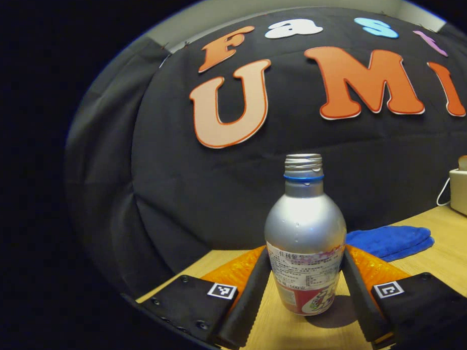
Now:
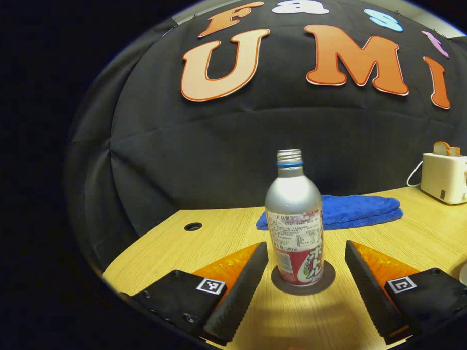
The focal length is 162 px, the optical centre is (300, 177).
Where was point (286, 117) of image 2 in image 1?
hidden
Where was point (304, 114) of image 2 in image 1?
[325, 153]
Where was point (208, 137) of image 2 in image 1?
[232, 184]
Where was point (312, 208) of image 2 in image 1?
moved
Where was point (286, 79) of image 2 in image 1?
[300, 117]
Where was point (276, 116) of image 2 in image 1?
hidden
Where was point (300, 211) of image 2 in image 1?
moved
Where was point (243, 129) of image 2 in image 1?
[266, 174]
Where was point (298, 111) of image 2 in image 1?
[319, 150]
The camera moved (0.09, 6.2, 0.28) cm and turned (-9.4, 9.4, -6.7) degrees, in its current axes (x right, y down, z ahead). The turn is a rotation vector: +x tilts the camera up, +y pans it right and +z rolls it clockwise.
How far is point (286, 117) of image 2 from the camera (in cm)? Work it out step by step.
Match in image 1: hidden, so can't triangulate
Estimated depth ≈ 45.3 cm
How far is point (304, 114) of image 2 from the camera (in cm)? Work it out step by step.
Match in image 1: (325, 153)
Lens distortion: too large to triangulate
Estimated depth ≈ 45.2 cm
